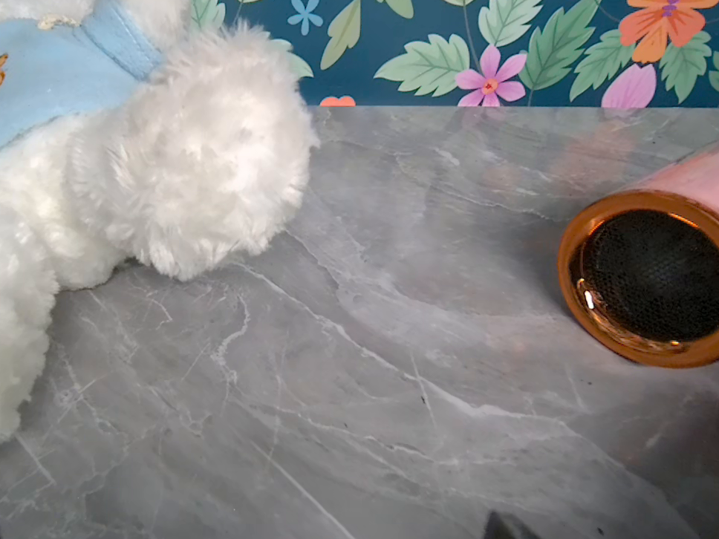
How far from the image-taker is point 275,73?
0.512 ft

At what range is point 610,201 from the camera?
10.05 inches

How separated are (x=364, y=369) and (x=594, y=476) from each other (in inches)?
3.76

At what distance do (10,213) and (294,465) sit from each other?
14.6 cm

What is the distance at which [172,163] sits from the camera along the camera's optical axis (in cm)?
14.5

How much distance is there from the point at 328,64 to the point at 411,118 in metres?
0.08

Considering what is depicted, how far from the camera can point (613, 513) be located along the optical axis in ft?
0.69

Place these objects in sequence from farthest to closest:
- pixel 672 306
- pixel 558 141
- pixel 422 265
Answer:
pixel 558 141
pixel 422 265
pixel 672 306

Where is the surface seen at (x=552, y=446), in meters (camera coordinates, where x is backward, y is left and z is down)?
(-0.228, -0.075, 0.068)

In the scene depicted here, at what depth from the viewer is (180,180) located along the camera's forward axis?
147mm

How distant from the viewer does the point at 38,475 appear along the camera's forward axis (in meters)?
0.17

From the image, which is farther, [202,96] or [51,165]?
[51,165]

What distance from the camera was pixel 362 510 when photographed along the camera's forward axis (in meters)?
0.19

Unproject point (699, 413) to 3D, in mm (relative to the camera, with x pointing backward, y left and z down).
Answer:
(-256, -143, 58)

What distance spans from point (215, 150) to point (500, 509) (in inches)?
6.36

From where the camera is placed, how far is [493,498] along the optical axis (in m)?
0.21

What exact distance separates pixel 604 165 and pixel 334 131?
197mm

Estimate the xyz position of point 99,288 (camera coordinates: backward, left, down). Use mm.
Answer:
(-241, 138, 10)

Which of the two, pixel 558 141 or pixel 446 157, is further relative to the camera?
pixel 558 141

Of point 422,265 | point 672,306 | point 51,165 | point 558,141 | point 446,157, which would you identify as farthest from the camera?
point 558,141

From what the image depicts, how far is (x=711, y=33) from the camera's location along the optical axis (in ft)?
1.55

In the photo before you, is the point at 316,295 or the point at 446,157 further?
the point at 446,157

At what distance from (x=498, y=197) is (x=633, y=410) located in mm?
152
